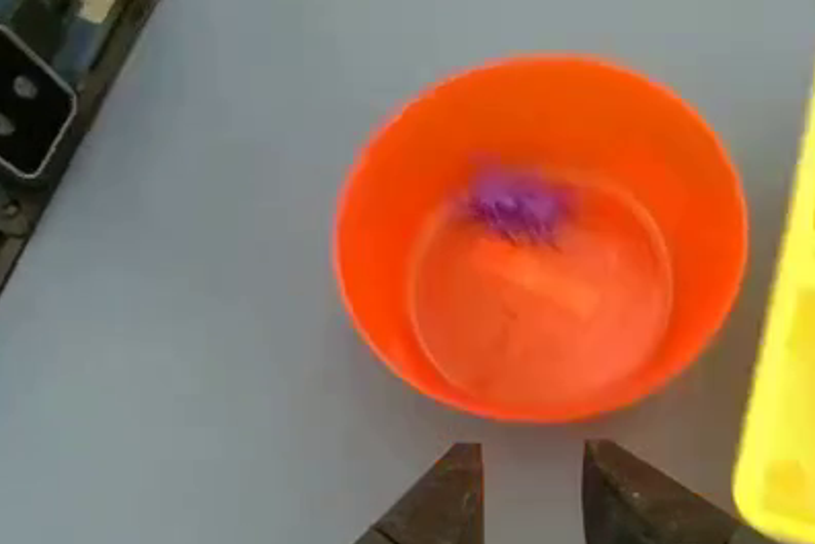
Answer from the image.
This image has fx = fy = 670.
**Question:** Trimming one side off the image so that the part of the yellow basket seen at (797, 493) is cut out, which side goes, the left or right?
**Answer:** right

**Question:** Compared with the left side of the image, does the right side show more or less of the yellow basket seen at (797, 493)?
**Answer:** more

